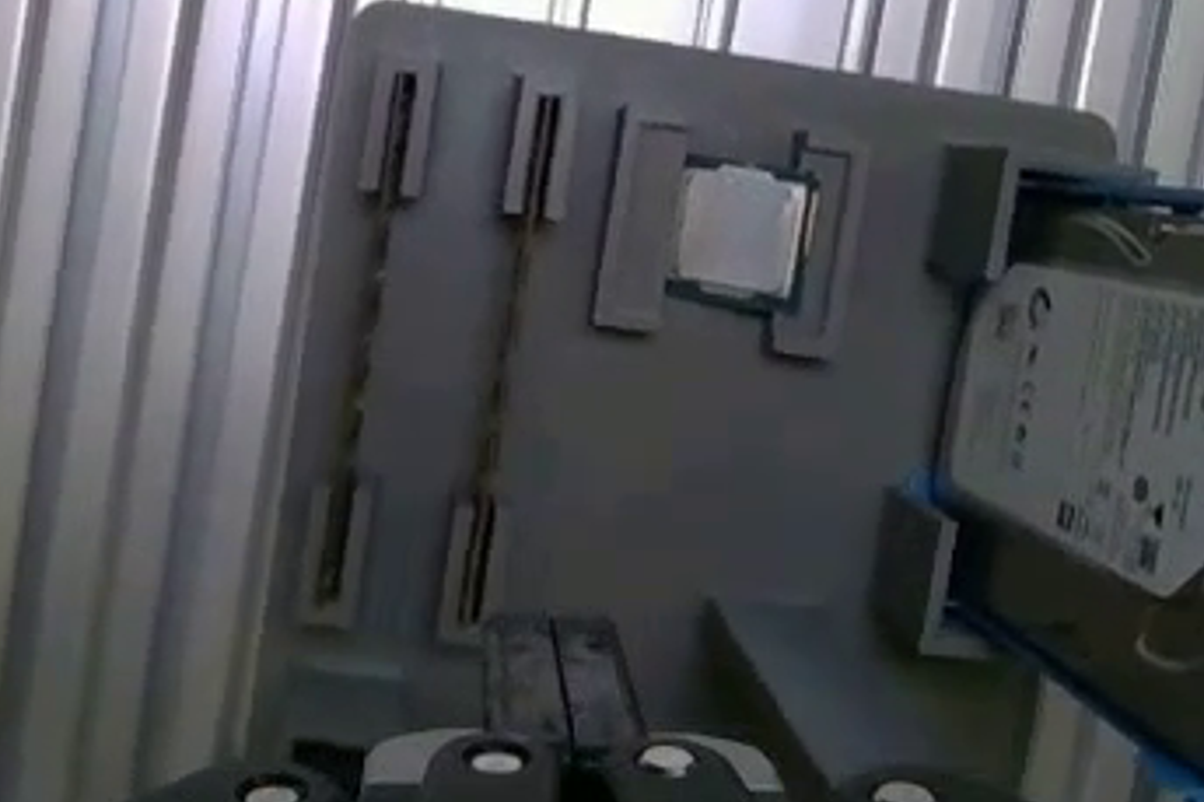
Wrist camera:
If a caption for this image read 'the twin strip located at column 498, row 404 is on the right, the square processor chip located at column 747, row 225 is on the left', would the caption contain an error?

yes

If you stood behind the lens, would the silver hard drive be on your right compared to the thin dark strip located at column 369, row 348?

yes

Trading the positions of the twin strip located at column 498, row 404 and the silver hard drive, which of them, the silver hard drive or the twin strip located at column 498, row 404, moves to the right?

the twin strip

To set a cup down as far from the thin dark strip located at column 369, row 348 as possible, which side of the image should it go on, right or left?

right

